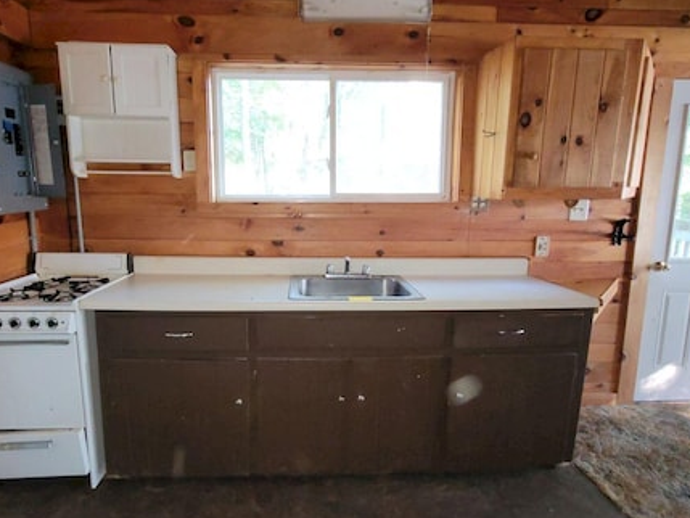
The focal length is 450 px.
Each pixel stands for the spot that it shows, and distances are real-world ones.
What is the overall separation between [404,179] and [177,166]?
4.02ft

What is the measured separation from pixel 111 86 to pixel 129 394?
4.66 feet

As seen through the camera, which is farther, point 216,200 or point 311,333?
point 216,200

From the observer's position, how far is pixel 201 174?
7.78 ft

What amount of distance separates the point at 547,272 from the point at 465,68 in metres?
1.24

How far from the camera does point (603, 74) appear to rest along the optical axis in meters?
2.10

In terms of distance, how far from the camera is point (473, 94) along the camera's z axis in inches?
96.5

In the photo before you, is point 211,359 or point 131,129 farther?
point 131,129

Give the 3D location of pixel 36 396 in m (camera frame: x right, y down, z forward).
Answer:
(-1.31, 0.58, 1.86)

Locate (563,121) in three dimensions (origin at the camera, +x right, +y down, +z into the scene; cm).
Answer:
(101, -63, 212)

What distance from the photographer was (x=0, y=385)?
184 centimetres

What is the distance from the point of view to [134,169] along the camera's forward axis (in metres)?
2.36

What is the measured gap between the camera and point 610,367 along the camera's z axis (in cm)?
283

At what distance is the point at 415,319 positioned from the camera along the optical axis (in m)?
1.99

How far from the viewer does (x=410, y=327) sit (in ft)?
6.55

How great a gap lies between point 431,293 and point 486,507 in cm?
95

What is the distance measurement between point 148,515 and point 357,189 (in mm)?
1853

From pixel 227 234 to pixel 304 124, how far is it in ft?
2.42

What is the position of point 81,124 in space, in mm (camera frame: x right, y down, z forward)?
(-1341, -681, 2238)

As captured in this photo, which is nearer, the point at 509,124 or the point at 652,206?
the point at 509,124

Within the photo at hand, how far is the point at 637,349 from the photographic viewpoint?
2.81m
